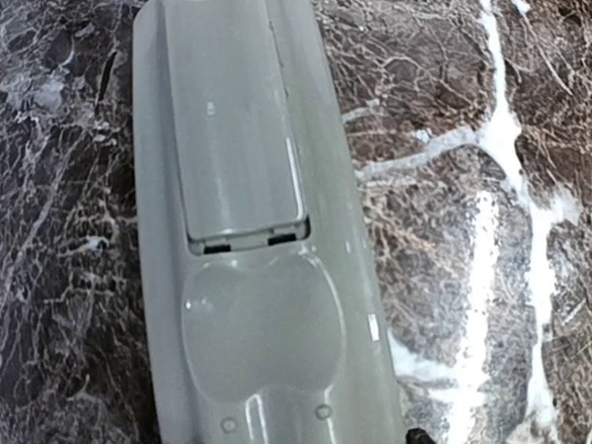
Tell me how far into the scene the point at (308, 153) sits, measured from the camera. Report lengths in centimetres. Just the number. 9.5
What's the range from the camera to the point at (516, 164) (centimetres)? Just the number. 11.9
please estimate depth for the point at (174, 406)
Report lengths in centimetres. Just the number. 8.2
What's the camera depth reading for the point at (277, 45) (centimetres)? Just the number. 9.9
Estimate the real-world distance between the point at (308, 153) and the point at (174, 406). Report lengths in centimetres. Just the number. 5.7
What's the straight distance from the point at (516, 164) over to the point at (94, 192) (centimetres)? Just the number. 11.5
